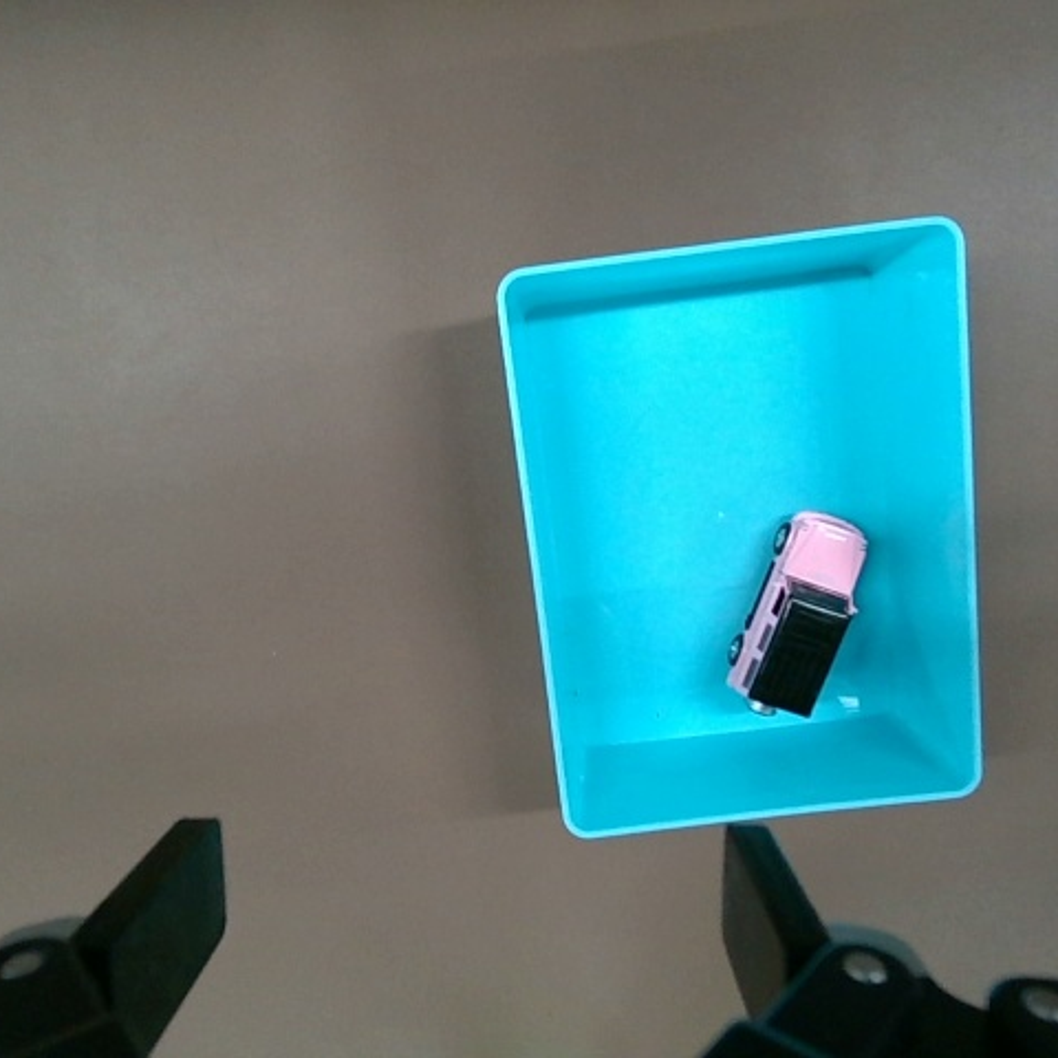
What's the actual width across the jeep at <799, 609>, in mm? 54 mm
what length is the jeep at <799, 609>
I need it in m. 0.126 m
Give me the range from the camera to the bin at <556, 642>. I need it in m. 0.494 m
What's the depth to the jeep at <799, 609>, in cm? 49.9 cm
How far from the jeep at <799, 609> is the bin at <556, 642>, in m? 0.143 m
